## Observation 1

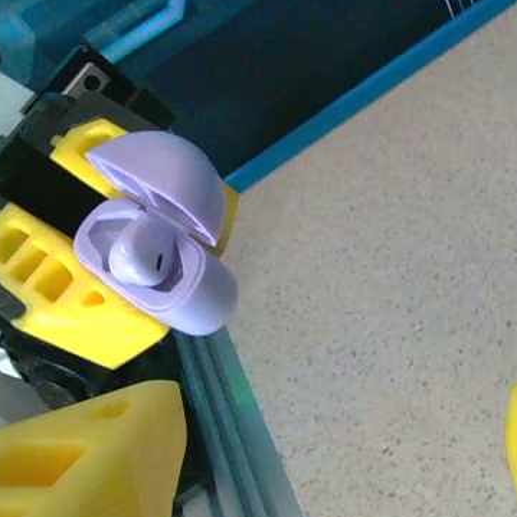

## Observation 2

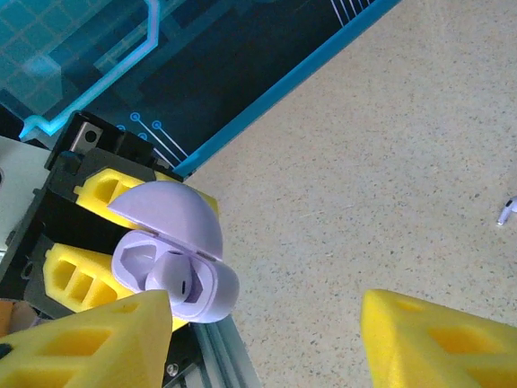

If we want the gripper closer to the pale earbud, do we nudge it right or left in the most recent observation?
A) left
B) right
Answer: B) right
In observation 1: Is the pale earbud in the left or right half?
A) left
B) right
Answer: A) left
